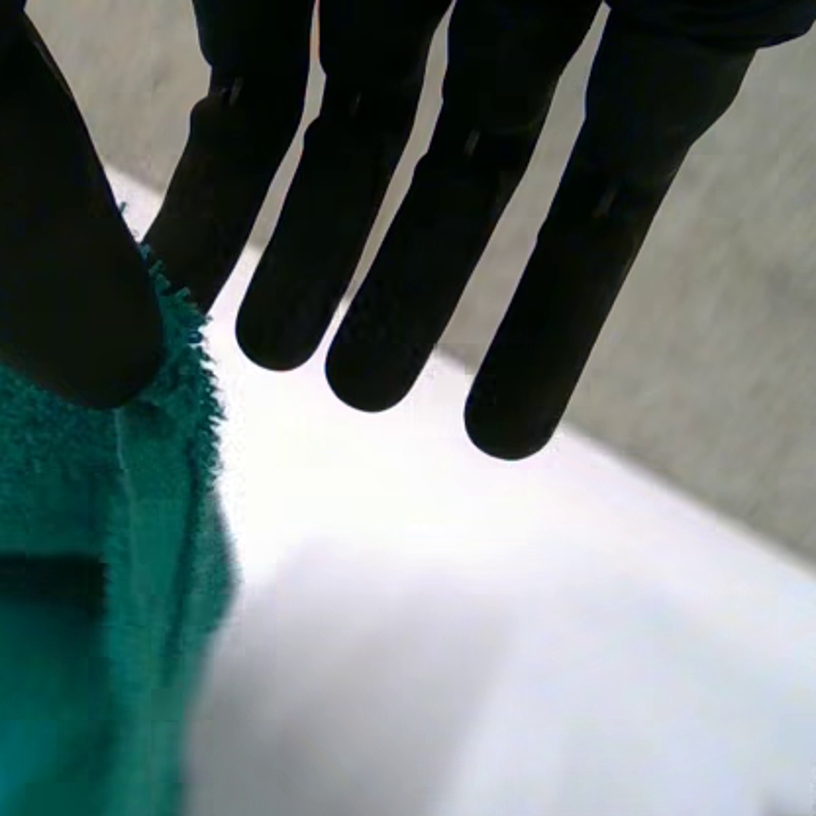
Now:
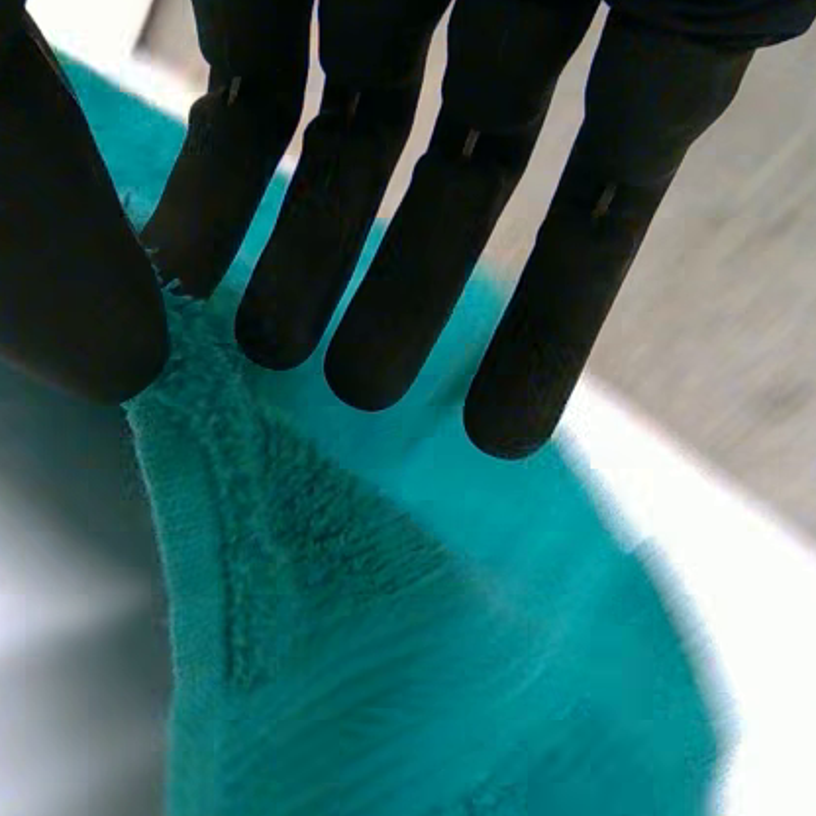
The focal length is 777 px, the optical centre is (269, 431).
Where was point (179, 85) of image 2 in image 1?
out of view
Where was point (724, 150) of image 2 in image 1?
hidden
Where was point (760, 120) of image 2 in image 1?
hidden
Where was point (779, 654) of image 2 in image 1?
[546, 572]
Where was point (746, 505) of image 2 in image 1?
hidden
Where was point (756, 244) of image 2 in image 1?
hidden
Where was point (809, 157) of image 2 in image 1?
hidden
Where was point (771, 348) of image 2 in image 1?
hidden
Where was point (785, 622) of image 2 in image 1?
[558, 537]
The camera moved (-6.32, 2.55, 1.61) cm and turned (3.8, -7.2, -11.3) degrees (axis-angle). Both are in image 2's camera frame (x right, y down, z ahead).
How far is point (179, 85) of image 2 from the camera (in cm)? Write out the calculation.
Same point in image 1: out of view, so can't triangulate
Depth ≈ 86.1 cm
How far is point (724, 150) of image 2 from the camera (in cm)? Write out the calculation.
Same point in image 1: hidden, so can't triangulate
Depth ≈ 54.7 cm
